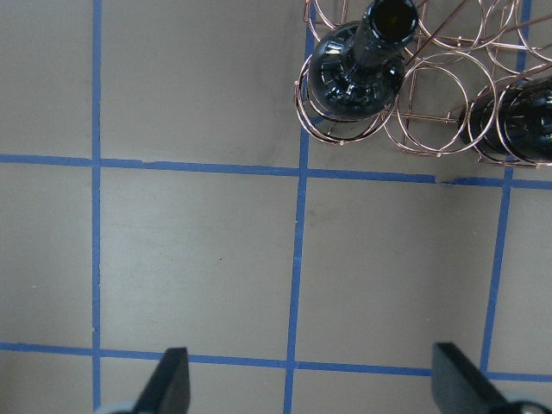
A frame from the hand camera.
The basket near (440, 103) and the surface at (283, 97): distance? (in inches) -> approximately 7.0 in
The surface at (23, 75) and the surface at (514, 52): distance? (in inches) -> approximately 22.1 in
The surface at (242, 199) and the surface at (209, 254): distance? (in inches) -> approximately 3.1 in
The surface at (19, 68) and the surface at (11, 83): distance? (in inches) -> approximately 0.8 in
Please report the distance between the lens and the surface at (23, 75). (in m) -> approximately 0.464 m
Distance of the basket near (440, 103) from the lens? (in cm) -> approximately 45.5 cm
